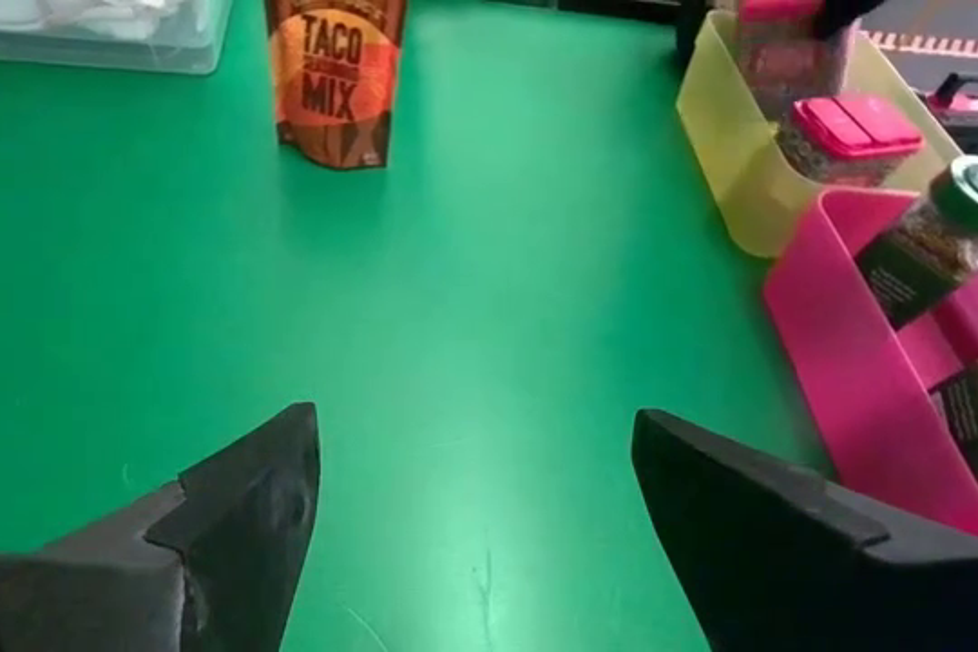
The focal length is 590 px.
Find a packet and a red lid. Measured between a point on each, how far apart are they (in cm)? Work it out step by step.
Packet: pixel (334, 37), depth: about 31.4 cm
Red lid: pixel (852, 124), depth: about 32.8 cm
Gap across the image: about 29.2 cm
Depth gap = 32.8 - 31.4 = 1.4 cm
Total distance = sqrt(gap across the image^2 + depth gap^2) = sqrt(29.2^2 + 1.4^2) = 29.2 cm
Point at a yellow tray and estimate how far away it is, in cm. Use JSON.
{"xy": [765, 192], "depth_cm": 34.9}
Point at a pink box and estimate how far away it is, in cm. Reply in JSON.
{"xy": [868, 368], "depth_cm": 27.6}
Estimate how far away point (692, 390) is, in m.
0.314
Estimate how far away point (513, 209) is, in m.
0.375
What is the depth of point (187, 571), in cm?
5.9
